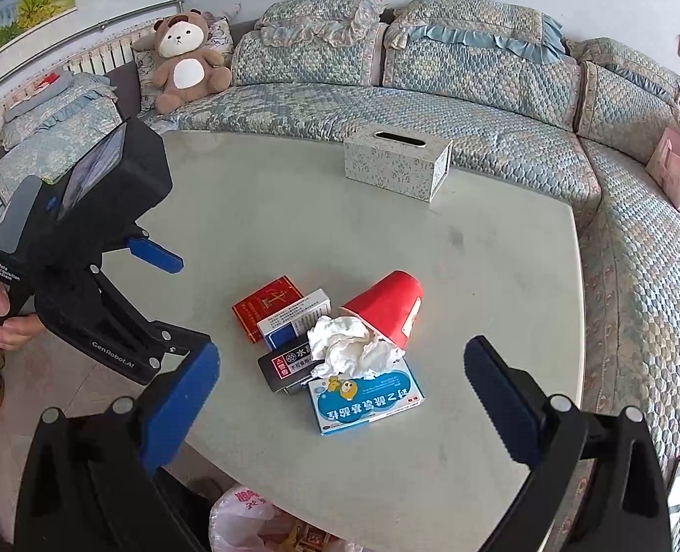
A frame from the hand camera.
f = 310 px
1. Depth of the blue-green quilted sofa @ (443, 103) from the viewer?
106.0 cm
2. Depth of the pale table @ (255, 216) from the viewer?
54.5 cm
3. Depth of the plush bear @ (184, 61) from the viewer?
127.1 cm
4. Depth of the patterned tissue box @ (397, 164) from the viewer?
51.6 cm
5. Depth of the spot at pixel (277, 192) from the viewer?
59.3 cm
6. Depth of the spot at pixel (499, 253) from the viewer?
44.3 cm
